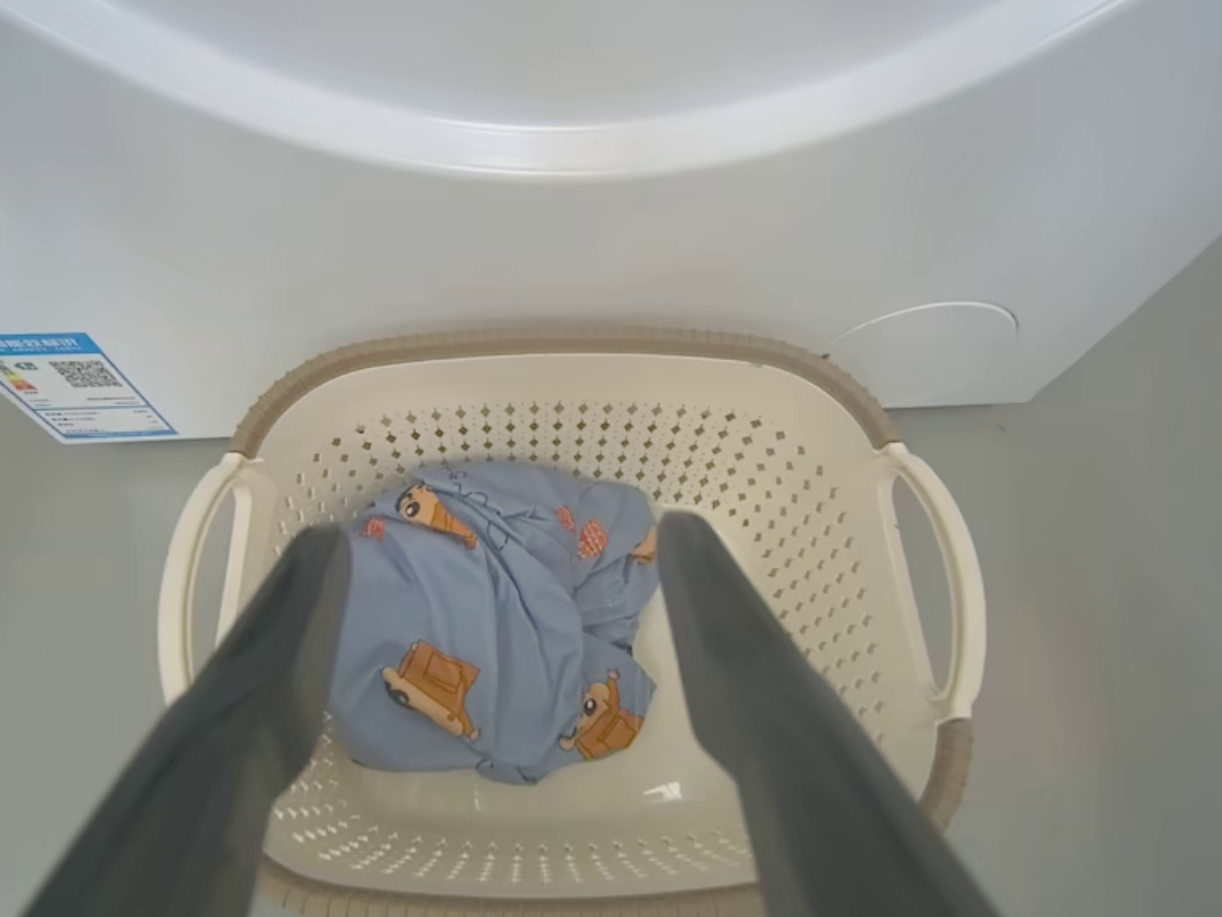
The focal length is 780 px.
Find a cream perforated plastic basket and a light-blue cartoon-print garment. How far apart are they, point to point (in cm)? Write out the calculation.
Cream perforated plastic basket: at (575, 351), depth ≈ 35.9 cm
Light-blue cartoon-print garment: at (492, 637), depth ≈ 37.4 cm
Gap in the image plane ≈ 14.2 cm
Depth gap = 37.4 − 35.9 = 1.5 cm
Distance = √(gap in the image plane² + depth gap²) = √(14.2² + 1.5²) = 14.3 cm
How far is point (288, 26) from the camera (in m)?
0.243
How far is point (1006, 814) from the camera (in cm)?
39.4
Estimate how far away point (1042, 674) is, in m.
0.425
